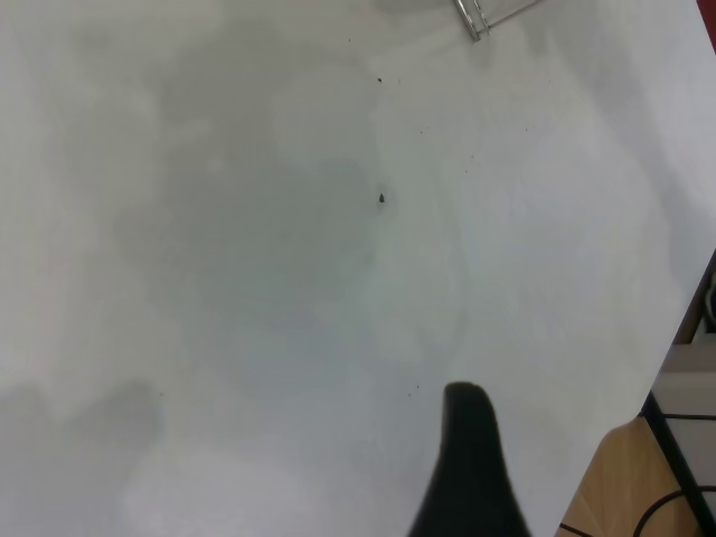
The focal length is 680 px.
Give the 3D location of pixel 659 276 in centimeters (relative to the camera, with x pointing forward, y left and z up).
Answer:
(61.1, -26.0, 0.0)

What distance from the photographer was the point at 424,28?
15.92 inches

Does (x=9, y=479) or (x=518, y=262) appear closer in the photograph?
(x=9, y=479)

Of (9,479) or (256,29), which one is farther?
(256,29)

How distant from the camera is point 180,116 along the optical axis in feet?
0.939

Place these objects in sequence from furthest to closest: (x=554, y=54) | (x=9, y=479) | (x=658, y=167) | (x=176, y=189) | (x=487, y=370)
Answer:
(x=658, y=167) > (x=554, y=54) > (x=487, y=370) > (x=176, y=189) > (x=9, y=479)

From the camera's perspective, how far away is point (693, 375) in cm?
201.3

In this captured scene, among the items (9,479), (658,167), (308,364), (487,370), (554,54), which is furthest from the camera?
(658,167)

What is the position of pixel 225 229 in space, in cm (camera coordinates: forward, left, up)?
(29.6, 6.1, 2.0)

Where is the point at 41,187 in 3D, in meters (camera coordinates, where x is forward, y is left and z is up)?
(0.244, 0.114, 0.032)

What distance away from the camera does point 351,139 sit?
35.5 centimetres

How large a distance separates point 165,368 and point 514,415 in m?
0.245

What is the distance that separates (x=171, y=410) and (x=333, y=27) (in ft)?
0.678

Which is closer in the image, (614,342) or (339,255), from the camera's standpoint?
(339,255)

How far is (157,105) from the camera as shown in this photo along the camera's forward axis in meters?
0.279

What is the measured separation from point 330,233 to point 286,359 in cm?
6.8

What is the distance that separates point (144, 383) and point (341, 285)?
0.112m

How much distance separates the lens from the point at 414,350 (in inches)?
14.73

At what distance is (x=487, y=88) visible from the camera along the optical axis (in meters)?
0.444

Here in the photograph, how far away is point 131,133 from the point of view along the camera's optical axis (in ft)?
0.886

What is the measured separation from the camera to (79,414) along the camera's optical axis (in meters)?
0.247

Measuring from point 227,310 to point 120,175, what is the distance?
7.0 centimetres

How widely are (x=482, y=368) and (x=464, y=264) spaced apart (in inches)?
2.53
